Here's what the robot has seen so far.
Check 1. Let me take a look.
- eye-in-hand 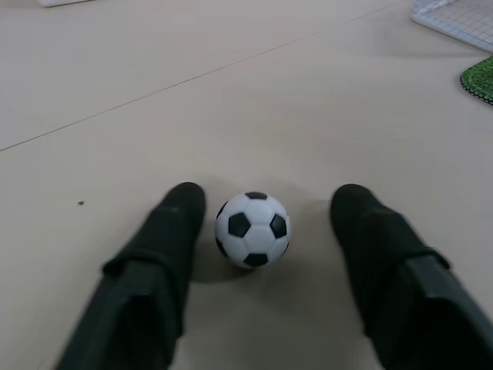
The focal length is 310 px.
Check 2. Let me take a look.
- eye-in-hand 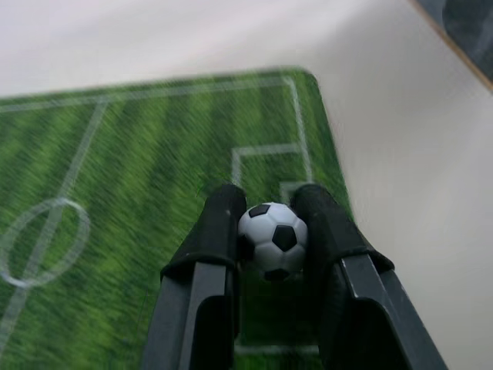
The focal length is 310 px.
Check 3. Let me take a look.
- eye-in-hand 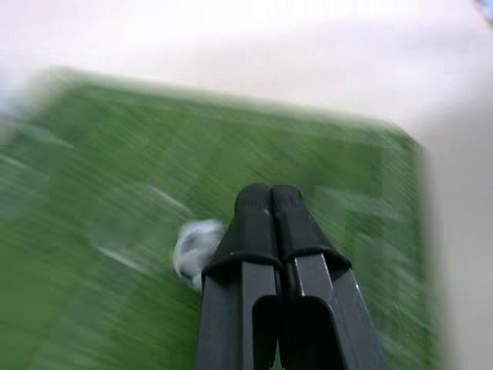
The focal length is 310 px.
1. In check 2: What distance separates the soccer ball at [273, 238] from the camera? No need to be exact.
Roughly 8 centimeters.
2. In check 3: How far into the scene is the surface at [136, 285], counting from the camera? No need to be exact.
I'd estimate 13 centimeters.
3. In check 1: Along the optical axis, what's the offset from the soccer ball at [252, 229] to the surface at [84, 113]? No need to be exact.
by 7 centimeters
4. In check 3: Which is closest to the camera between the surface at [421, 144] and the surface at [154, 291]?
Closer: the surface at [154, 291]
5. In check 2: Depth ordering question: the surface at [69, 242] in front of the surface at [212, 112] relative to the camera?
Yes
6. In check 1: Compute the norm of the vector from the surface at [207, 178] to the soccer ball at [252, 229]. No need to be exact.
4 centimeters or so.
